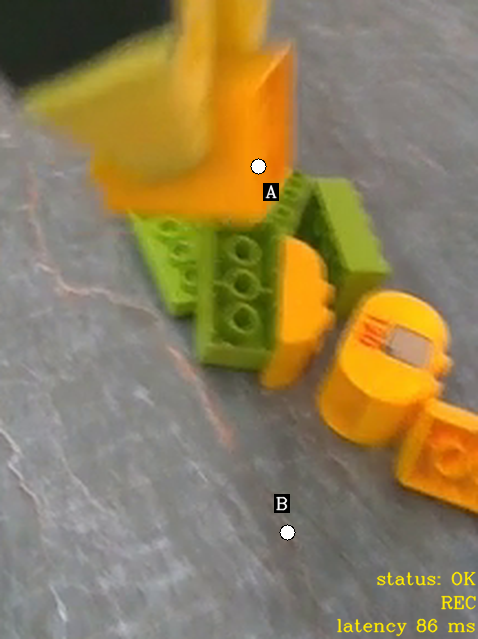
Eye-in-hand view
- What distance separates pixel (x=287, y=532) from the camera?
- About 32.8 cm
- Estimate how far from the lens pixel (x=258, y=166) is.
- About 19.3 cm
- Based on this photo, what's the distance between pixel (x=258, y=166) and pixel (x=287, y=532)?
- About 17.8 cm
